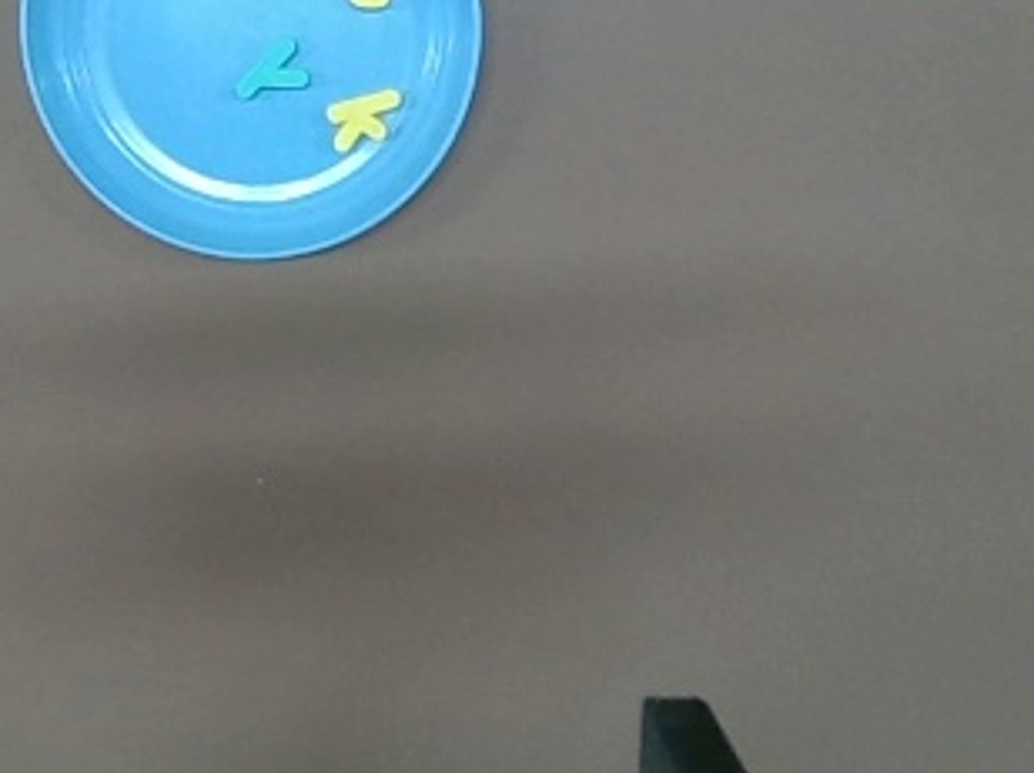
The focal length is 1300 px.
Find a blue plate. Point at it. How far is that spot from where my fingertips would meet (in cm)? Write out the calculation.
Where the fingertips would meet: at (263, 725), depth ≈ 16.4 cm
Blue plate: at (168, 88), depth ≈ 57.5 cm
Ahead = object depth - fingertip depth = 57.5 - 16.4 = 41.1 cm
Right of the fingertips ≈ -6.8 cm
Down from the fingertips ≈ -12.7 cm
Distance = sqrt(ahead^2 + right^2 + down^2) = sqrt(41.1^2 + (-6.8)^2 + (-12.7)^2) = 43.6 cm
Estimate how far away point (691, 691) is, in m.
0.628
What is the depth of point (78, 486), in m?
0.619
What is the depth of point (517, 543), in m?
0.617
